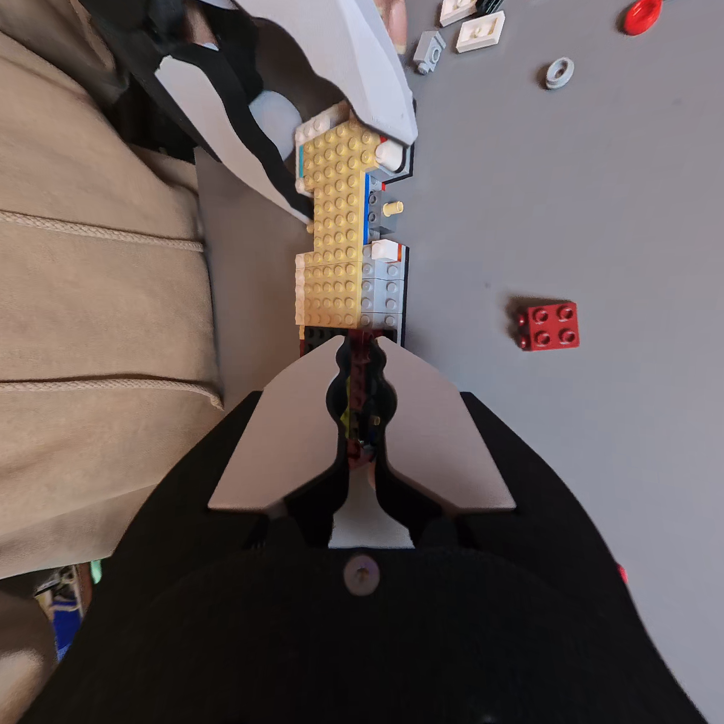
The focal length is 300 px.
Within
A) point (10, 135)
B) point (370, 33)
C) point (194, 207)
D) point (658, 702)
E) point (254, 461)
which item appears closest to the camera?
point (658, 702)

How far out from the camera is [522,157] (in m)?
0.114

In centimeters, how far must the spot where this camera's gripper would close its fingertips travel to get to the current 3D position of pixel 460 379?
4.8

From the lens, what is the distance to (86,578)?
1.769m

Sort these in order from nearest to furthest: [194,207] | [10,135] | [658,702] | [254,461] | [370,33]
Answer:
[658,702]
[254,461]
[370,33]
[10,135]
[194,207]

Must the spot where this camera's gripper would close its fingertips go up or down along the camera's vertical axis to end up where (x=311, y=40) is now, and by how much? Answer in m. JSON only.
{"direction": "up", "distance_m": 0.102}

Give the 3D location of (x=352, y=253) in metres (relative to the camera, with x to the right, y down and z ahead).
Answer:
(-0.005, -0.052, 0.145)

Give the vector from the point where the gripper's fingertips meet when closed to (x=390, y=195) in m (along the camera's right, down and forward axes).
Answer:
(0.014, -0.075, 0.008)

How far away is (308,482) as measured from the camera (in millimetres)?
68

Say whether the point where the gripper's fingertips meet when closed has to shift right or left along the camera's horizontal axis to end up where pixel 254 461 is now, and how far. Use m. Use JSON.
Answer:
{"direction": "left", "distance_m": 0.026}

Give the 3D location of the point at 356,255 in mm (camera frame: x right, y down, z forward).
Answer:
(-3, -51, 145)

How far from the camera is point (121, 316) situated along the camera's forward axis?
0.218 meters

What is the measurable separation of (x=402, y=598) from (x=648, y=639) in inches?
1.47

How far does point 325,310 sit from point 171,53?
0.415 feet

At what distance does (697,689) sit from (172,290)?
1.118 ft

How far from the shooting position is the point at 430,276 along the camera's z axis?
5.64 inches

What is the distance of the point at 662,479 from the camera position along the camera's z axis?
9.7 cm

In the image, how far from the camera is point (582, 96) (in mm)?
102

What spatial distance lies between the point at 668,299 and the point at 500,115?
9.0cm

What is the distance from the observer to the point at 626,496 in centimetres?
10.3

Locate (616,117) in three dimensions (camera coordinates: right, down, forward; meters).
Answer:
(0.081, -0.078, 0.097)

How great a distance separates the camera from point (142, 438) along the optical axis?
22.5 centimetres

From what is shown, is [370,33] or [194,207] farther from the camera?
[194,207]

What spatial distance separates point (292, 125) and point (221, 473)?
19.6 cm

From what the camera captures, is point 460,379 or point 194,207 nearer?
point 460,379

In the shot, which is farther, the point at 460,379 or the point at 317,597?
the point at 460,379
